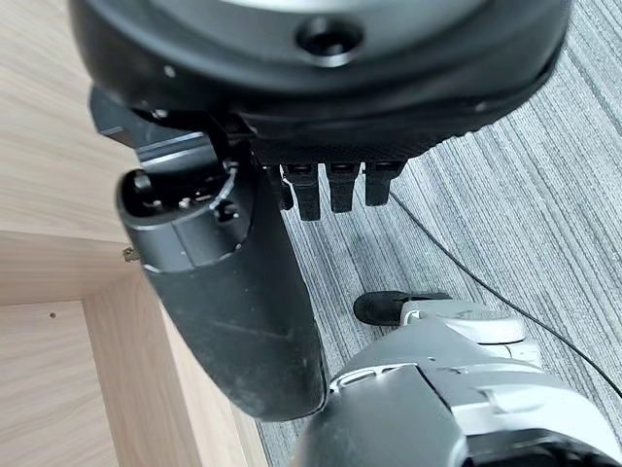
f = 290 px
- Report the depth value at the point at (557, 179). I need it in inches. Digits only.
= 21.1
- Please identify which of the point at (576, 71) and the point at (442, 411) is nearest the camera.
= point at (442, 411)
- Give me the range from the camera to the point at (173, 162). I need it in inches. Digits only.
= 2.4
